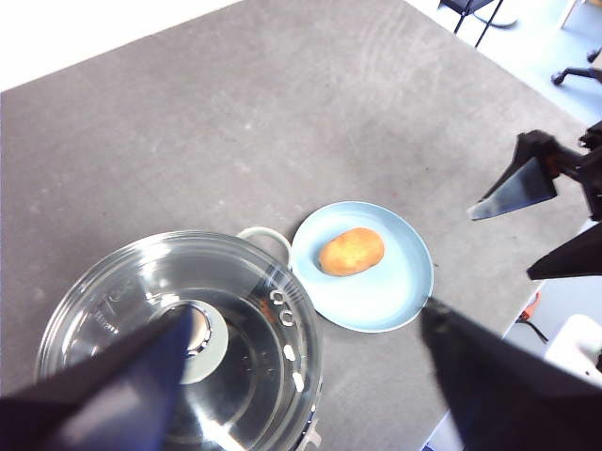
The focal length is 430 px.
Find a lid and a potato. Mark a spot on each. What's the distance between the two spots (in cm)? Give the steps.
Lid: at (251, 371), depth ≈ 41.0 cm
Potato: at (358, 248), depth ≈ 56.6 cm
Gap in the image plane ≈ 16.4 cm
Depth gap = 56.6 - 41.0 = 15.6 cm
Straight-line distance = √(gap in the image plane² + depth gap²) = √(16.4² + 15.6²) = 22.6 cm
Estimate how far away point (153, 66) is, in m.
0.753
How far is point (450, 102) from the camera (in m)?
0.831
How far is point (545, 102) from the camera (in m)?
0.876
